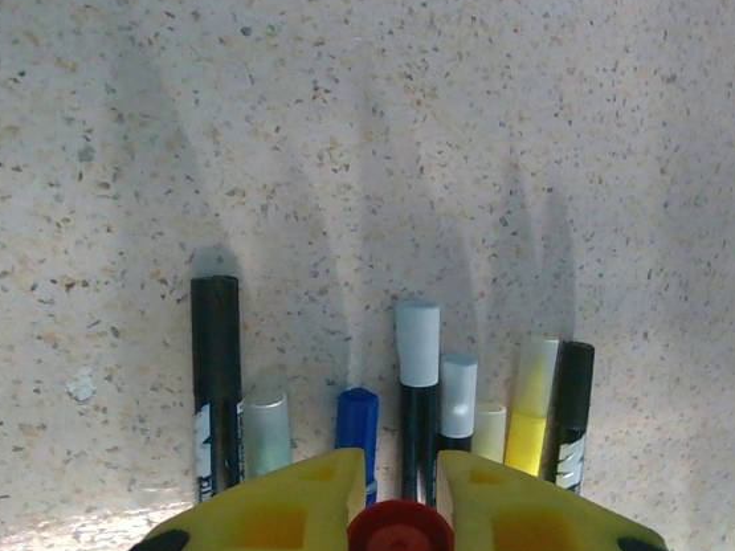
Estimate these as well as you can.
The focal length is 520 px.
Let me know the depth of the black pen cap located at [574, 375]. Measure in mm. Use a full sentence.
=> The estimated depth of the black pen cap located at [574, 375] from the camera is 236 mm.
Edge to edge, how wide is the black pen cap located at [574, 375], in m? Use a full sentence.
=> To fit around the black pen cap located at [574, 375], the fingers should spread 0.015 m.
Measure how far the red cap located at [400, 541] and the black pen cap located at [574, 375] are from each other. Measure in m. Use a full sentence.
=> The red cap located at [400, 541] and the black pen cap located at [574, 375] are 0.172 m apart.
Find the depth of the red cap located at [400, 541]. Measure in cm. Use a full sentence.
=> The camera is separated from the red cap located at [400, 541] by 8.4 cm.
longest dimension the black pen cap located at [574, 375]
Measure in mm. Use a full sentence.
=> The longest measurement of the black pen cap located at [574, 375] is around 39 mm.
